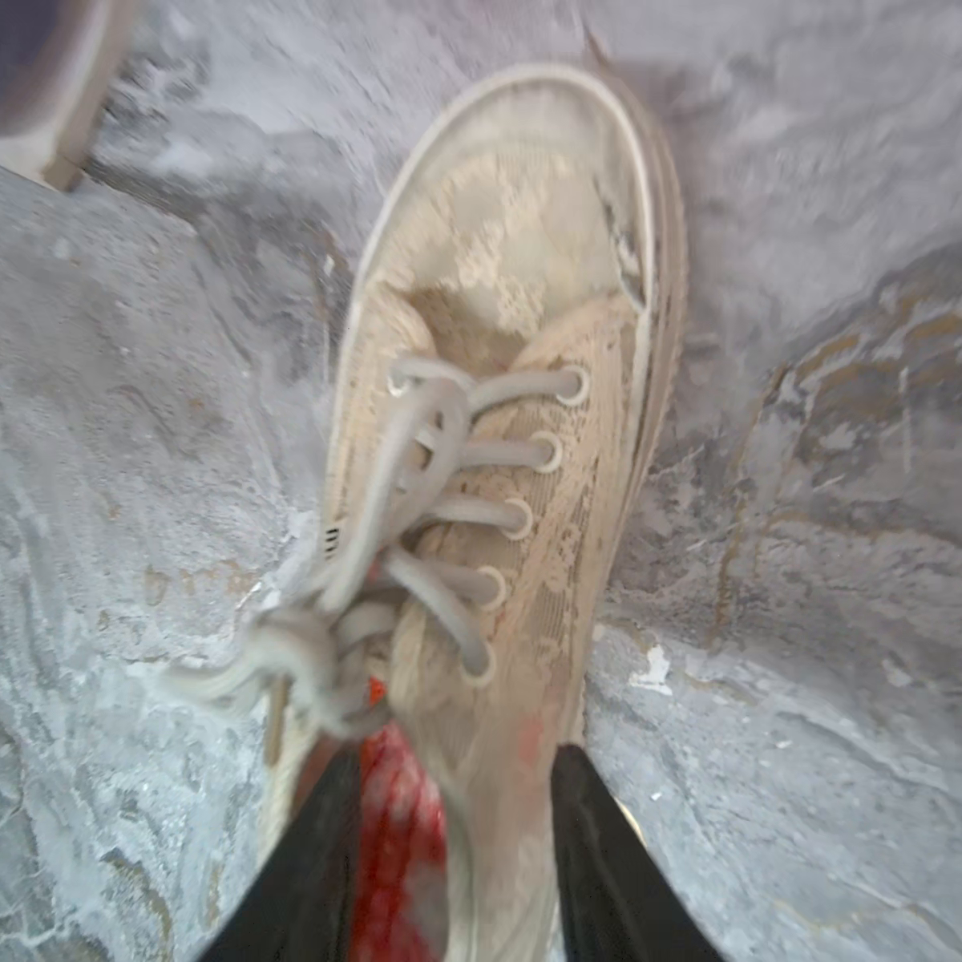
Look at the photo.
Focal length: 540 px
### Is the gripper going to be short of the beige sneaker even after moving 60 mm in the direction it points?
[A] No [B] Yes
[B]

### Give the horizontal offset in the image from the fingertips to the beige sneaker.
Right by 14 mm.

